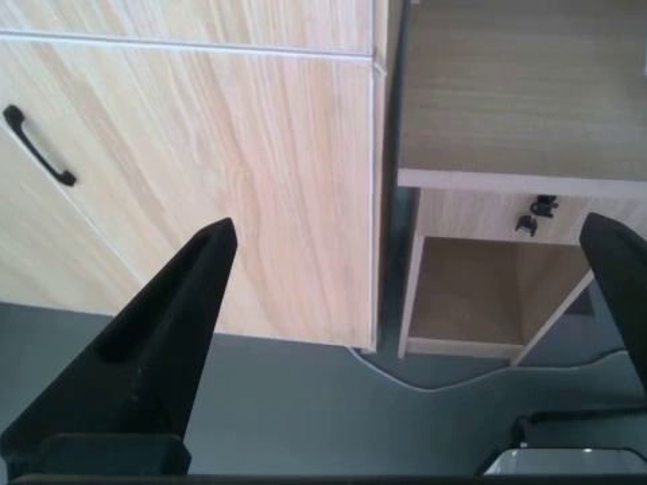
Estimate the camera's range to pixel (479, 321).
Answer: 95.4 centimetres
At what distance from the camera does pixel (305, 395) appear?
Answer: 103.4 centimetres
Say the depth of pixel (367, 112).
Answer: 44.5 centimetres
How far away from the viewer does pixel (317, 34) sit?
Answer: 38.5 centimetres
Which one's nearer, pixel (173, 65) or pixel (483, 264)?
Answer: pixel (173, 65)
